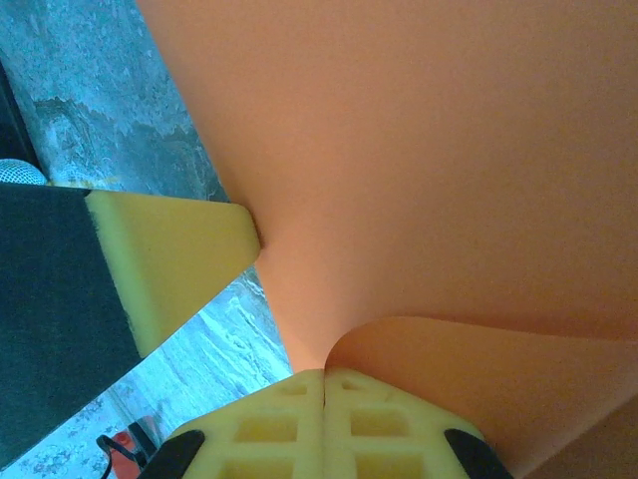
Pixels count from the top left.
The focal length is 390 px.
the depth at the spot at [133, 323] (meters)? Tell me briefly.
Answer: The estimated depth of the spot at [133, 323] from the camera is 0.076m.
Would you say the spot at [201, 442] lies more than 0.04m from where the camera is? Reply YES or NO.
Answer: YES
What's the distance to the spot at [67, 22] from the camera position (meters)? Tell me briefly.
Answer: The estimated depth of the spot at [67, 22] from the camera is 0.161m.
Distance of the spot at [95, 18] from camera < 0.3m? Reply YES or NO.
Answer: YES
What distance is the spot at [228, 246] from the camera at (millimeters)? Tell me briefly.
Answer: Seen from the camera, the spot at [228, 246] lies at a depth of 94mm.
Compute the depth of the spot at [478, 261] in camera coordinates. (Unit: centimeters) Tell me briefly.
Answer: Along the camera's viewing axis, the spot at [478, 261] is 6.1cm out.
